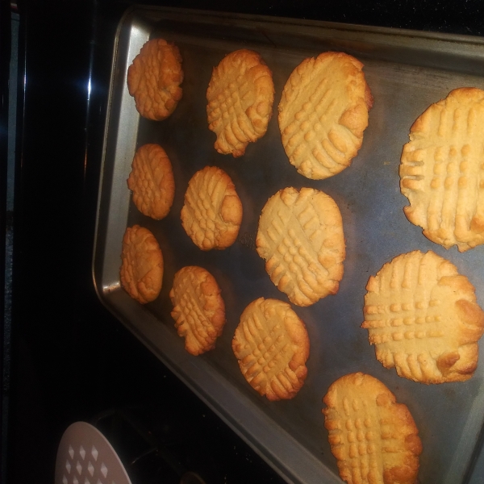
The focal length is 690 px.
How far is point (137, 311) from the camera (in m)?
0.514
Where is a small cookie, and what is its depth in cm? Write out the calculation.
Pixel: (325, 114)
Edge pixels: (312, 178), (336, 52)
Span in pixels = √((336 - 312)² + (178 - 52)²) = 128 px
Physical span ≈ 7.3 cm
Depth = focal length × physical span / span in pixels = 690 × 7.3 / 128 = 39.4 cm
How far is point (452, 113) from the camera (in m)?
0.350
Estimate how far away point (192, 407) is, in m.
0.456
